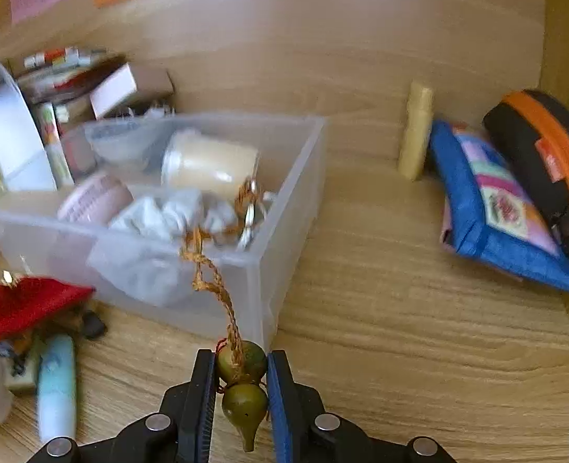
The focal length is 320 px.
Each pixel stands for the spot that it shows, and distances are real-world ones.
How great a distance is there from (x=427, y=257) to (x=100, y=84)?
1.292 feet

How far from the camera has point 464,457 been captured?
11.7 cm

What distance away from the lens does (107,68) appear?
31.7 centimetres

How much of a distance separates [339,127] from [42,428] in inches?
15.00

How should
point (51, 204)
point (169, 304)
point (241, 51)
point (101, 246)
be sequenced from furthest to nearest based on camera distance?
point (241, 51) > point (51, 204) > point (169, 304) > point (101, 246)

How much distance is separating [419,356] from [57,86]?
40.2 centimetres

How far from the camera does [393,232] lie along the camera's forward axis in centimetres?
25.5

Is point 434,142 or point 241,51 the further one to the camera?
point 241,51

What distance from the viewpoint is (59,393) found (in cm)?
12.4

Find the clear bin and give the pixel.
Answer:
(289,226)

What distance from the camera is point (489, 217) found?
180 mm

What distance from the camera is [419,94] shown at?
0.873ft

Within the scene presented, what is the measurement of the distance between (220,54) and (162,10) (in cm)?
9.4

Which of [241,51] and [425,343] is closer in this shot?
[425,343]

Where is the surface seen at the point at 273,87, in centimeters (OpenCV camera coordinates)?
(-0.7, -16.4, 34.2)

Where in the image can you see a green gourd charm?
(243,392)

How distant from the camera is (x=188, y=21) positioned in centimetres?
30.4

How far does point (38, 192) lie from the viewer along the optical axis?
240 millimetres

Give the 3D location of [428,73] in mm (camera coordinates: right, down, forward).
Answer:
(157, -172, 290)
